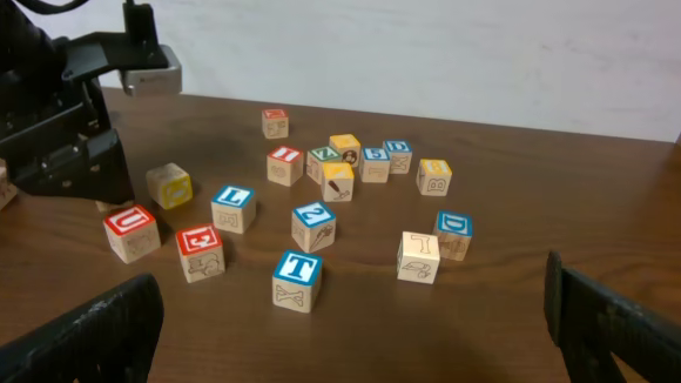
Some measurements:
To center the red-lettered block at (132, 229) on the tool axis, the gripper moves 6.8 inches to the left and 3.8 inches down.
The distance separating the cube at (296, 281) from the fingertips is 7.4 inches.
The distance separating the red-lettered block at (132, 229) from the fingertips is 10.5 inches.
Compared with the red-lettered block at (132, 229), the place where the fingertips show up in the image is lower.
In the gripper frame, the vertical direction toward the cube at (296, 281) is down.
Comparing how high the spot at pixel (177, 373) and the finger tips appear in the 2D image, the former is lower.
